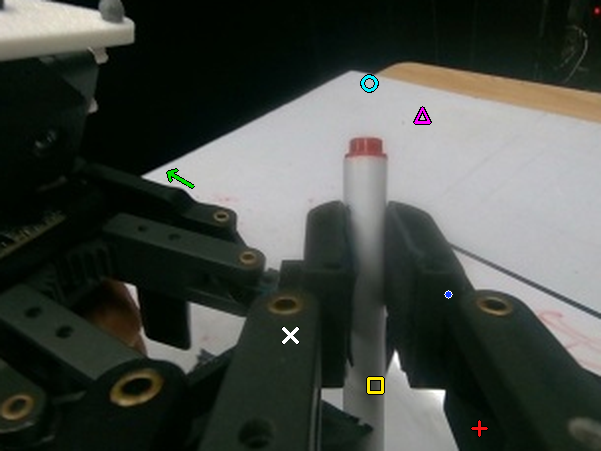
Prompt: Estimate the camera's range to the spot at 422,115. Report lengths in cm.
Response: roughly 44cm

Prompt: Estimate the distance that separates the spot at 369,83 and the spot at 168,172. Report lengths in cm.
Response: roughly 27cm

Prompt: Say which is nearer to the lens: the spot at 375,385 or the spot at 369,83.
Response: the spot at 375,385

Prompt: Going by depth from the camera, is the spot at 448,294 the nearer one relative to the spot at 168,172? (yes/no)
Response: yes

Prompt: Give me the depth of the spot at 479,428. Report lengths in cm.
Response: roughly 6cm

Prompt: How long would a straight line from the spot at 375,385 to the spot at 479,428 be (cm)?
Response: roughly 3cm

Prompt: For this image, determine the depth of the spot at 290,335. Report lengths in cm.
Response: roughly 6cm

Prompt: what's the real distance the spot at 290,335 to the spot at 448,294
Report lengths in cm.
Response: roughly 3cm

